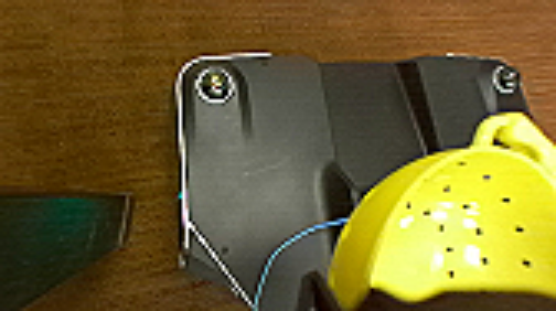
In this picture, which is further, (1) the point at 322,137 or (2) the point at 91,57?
(2) the point at 91,57

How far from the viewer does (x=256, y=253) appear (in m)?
0.398

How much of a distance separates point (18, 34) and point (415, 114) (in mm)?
837

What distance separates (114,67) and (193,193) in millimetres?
469

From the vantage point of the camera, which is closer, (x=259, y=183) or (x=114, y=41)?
(x=259, y=183)

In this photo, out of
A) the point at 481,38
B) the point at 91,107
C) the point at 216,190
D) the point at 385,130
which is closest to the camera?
the point at 216,190

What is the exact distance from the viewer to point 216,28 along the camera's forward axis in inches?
29.13

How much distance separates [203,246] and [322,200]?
175mm

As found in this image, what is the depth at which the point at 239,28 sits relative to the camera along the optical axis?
2.417ft

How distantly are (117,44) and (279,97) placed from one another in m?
0.479

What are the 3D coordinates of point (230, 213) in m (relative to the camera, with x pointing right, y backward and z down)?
(-0.065, -0.407, 0.078)

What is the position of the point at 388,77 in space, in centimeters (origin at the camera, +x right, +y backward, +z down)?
(21.4, -57.9, -15.0)

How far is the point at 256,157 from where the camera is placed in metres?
0.436

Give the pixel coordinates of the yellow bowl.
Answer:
[464,223]

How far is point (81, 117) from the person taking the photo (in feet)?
2.164

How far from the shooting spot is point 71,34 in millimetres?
692

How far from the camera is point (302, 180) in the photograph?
438 millimetres

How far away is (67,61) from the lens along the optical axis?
2.229 feet
